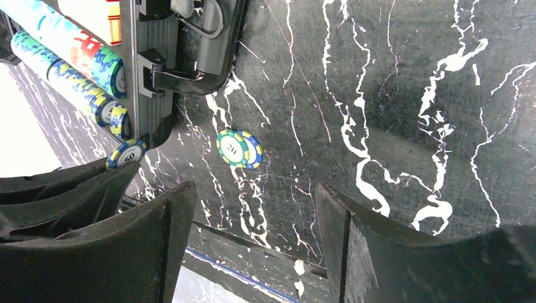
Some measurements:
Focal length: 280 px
### Relative to the hand, does the chip at pixel column 231, row 144 fall on the left or right?
left

### Along the approach vector, what's the offset from the TCP to the chip at pixel column 231, row 144? In cm, please.
9.5 cm

